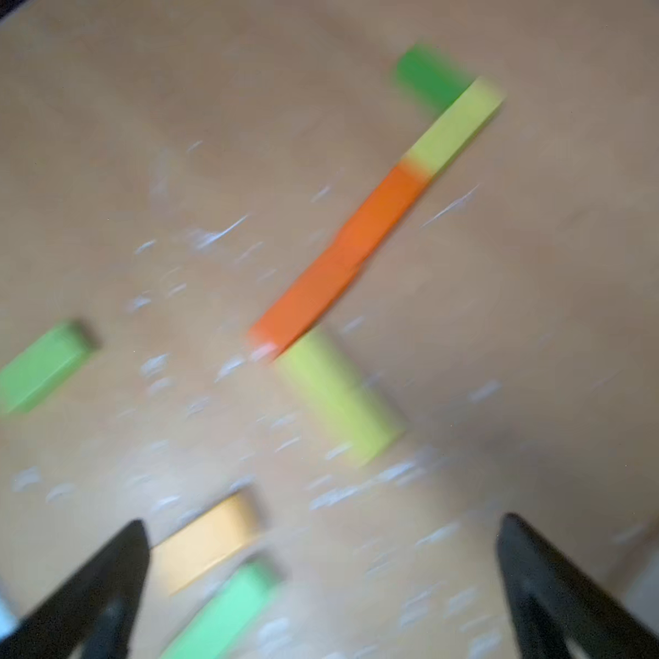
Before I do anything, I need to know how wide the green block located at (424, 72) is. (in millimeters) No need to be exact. 39 mm
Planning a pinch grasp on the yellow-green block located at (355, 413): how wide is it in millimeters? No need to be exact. 40 mm
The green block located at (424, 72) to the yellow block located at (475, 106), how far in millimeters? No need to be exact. 53 mm
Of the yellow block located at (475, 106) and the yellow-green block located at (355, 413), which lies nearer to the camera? the yellow-green block
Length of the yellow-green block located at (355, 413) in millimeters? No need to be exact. 93 mm
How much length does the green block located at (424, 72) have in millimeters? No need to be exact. 58 mm
